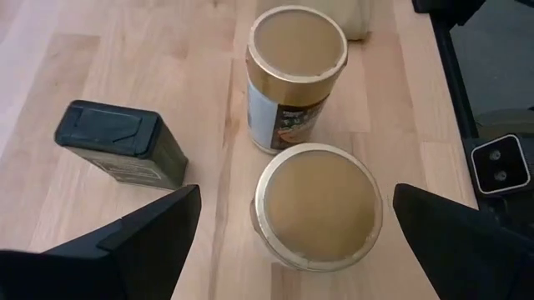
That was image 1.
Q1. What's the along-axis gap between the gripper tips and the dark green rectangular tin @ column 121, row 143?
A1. 5.2cm

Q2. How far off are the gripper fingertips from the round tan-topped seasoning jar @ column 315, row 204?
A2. 1.7cm

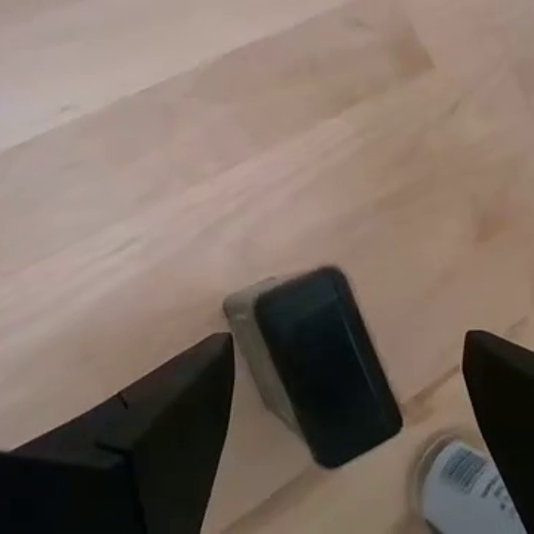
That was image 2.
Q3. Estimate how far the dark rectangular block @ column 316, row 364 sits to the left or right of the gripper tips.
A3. 0.5cm to the left

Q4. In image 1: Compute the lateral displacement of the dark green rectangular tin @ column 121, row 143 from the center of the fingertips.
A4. 9.6cm to the left

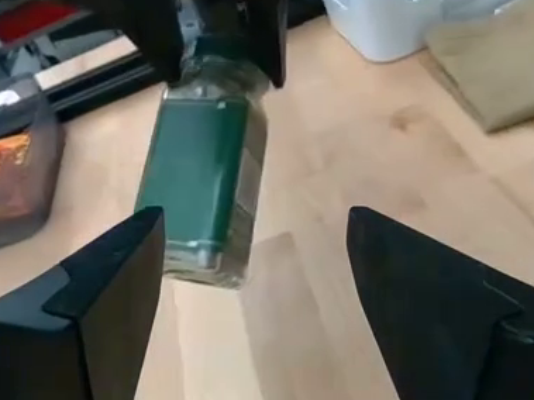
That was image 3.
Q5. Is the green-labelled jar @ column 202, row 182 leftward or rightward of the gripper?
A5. Left

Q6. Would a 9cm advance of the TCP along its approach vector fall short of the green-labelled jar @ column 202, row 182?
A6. No

